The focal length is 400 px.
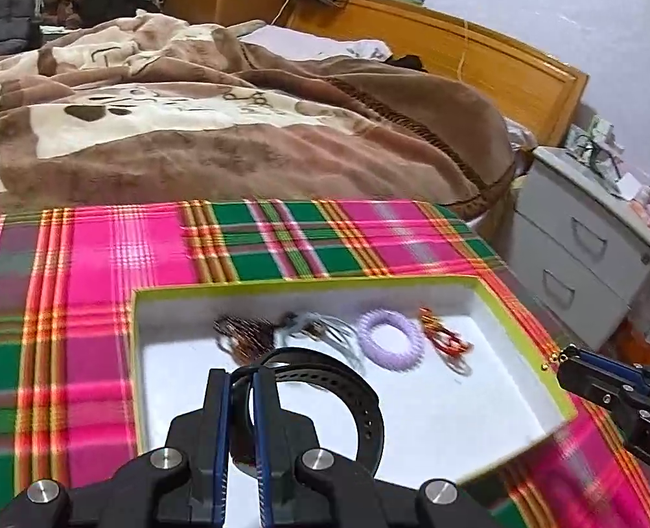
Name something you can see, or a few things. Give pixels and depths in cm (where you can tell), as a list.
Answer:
- black looped band (347, 394)
- purple spiral hair tie (390, 339)
- brown blanket (152, 116): 63.0 cm
- pink-green plaid cloth (3, 343): 18.3 cm

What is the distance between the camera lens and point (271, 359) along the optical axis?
0.146 metres

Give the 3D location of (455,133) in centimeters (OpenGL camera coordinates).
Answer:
(31.5, 30.1, -86.6)

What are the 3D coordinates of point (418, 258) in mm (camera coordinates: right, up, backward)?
(95, 6, -397)

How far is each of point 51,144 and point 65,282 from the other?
1.335 ft

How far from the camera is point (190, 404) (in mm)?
202

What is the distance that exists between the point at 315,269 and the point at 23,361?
0.234m

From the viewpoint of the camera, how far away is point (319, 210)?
41.4cm

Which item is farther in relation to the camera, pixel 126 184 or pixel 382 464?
pixel 126 184

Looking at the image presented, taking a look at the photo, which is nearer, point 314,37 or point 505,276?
point 505,276

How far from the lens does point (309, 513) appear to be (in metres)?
0.065

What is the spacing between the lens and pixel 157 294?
222 millimetres

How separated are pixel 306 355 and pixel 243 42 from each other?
149.0 cm

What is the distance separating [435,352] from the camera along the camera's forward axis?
11.55 inches

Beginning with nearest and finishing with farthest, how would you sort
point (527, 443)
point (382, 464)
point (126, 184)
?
point (382, 464), point (527, 443), point (126, 184)

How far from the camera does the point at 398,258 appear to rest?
1.266ft

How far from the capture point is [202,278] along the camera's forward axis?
11.23 inches
